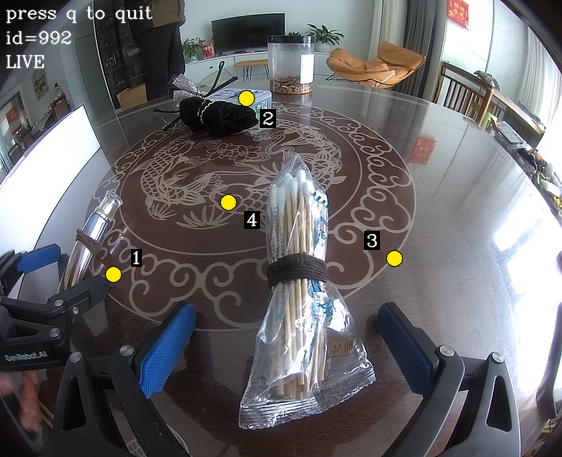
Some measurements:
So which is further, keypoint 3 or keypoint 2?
keypoint 2
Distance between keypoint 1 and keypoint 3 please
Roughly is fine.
around 8 in
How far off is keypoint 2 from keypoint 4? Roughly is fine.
around 6 in
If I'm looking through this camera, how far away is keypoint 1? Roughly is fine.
around 5 in
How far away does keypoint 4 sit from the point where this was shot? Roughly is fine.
around 6 in
